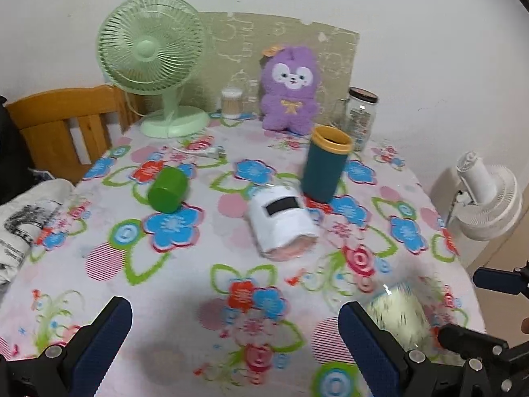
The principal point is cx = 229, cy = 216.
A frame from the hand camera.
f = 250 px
Query: Suppose the camera sits at the origin with axes x right, y down, z forward. Where, in cm, is the small green cup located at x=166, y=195?
Result: (-9.0, -4.5, 32.7)
Query: What translation vector, in cm, points from the camera to the purple plush toy? Axes: x right, y down, z forward.
Result: (12.9, -34.4, 47.6)
Query: Along the camera axes (x right, y down, z forward), how far is the green desk fan from the camera in each direction? Give signed values in cm.
Result: (-14.0, -33.1, 32.6)
